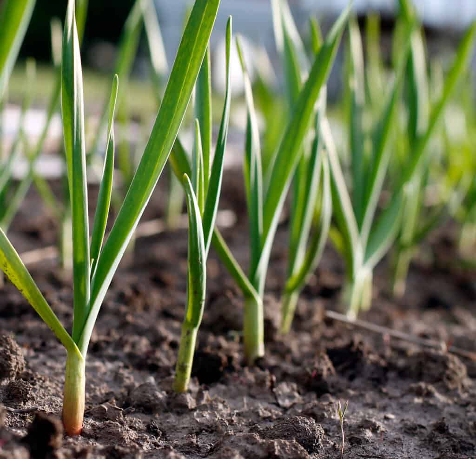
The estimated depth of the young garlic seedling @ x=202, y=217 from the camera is 44.3 centimeters.
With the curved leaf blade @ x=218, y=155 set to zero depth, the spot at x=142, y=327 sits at 12.2 centimeters.
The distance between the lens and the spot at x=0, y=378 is 44.5 centimeters.
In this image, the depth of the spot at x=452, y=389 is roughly 51.5 centimeters.
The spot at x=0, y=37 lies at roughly 37.4 centimeters from the camera.
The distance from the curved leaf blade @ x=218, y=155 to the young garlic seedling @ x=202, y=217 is 3.1 centimeters.
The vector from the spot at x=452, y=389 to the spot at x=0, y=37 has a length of 31.4 centimeters.
